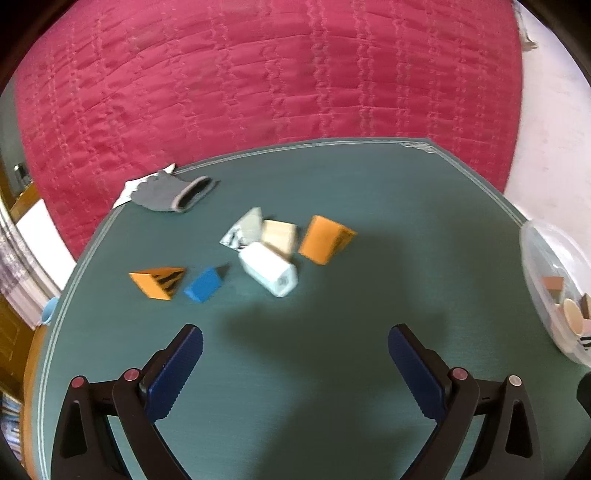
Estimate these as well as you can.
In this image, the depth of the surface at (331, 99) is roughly 0.41 m.
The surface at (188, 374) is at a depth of 0.09 m.
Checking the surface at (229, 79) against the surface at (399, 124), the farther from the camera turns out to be the surface at (399, 124).
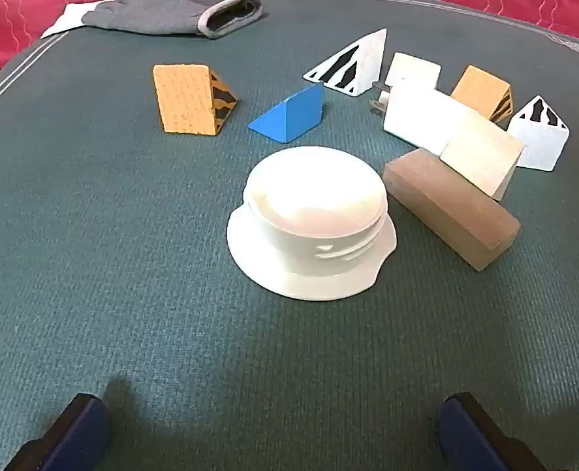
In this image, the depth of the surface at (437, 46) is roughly 0.32 m.
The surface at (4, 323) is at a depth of 0.12 m.
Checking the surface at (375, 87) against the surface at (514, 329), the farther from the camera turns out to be the surface at (375, 87).
